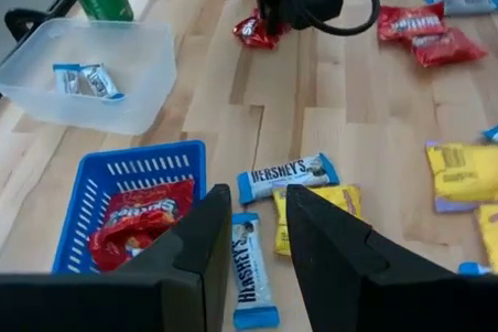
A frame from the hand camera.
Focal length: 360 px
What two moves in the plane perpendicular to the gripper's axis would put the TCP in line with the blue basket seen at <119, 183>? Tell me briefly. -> Move 113 millimeters left and 102 millimeters down.
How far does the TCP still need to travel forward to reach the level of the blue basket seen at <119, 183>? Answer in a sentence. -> Ignoring sideways offset, the blue basket seen at <119, 183> is ahead of the fingertips along the gripper's axis by 206 millimeters.
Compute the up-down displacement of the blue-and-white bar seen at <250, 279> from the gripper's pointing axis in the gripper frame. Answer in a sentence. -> The up/down offset of the blue-and-white bar seen at <250, 279> from the tool axis, in the tool frame, is 139 millimeters down.
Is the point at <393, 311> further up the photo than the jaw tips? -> No.
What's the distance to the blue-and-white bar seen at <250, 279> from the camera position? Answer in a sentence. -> The blue-and-white bar seen at <250, 279> appears at a camera distance of 271 millimeters.
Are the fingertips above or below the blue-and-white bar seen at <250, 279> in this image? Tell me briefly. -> In the image, the fingertips are above the blue-and-white bar seen at <250, 279>.
